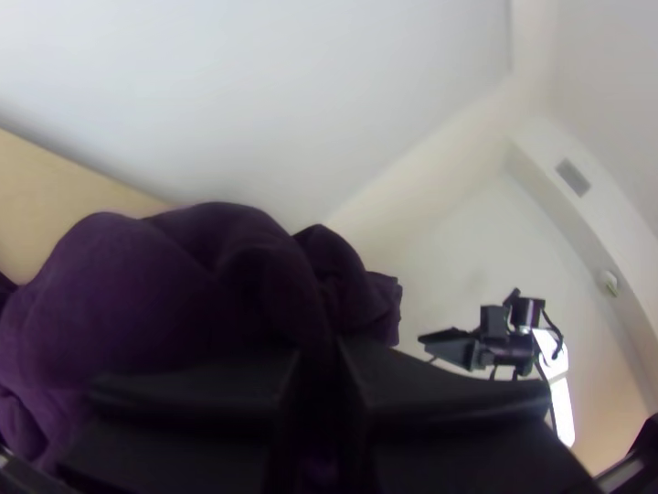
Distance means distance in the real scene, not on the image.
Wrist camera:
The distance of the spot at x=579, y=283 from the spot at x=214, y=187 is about 2.187 metres.
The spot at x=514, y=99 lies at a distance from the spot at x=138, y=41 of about 1.646 metres.
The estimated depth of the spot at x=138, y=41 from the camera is 0.434 metres.
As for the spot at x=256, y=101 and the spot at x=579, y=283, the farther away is the spot at x=579, y=283.
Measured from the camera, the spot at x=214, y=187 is 0.853 metres away.
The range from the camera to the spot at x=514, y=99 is 1.309 metres.
